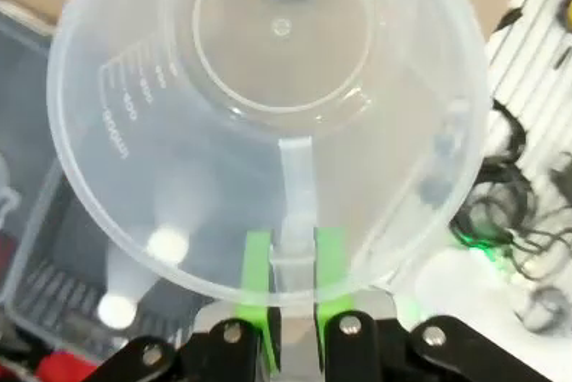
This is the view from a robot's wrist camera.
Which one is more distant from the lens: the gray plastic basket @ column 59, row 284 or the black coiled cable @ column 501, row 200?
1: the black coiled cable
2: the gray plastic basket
1

